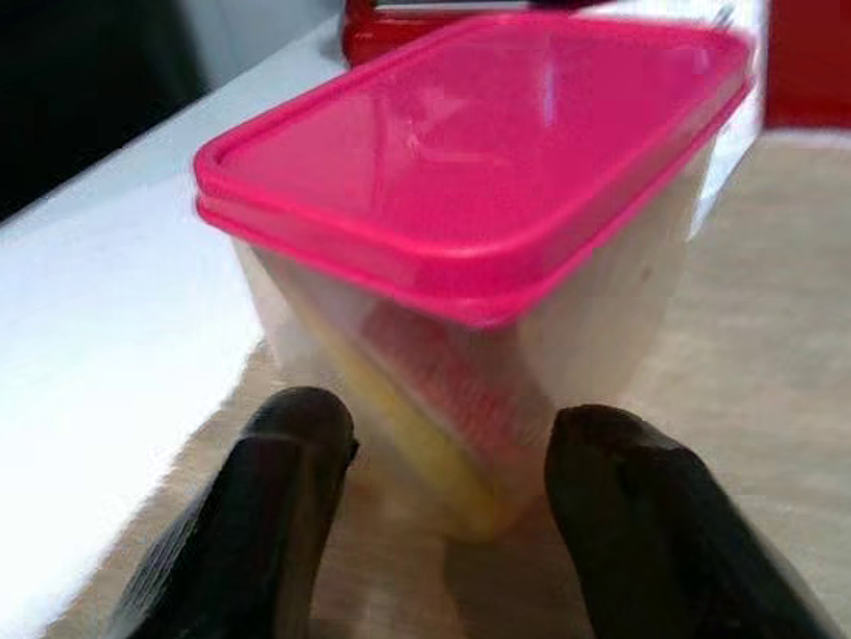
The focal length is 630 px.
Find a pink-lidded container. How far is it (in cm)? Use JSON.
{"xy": [458, 223], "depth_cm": 8.2}
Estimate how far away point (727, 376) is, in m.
0.137
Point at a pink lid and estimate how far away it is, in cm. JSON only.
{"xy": [454, 174], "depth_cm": 9.7}
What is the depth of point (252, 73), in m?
0.364
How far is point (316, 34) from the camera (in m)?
0.401
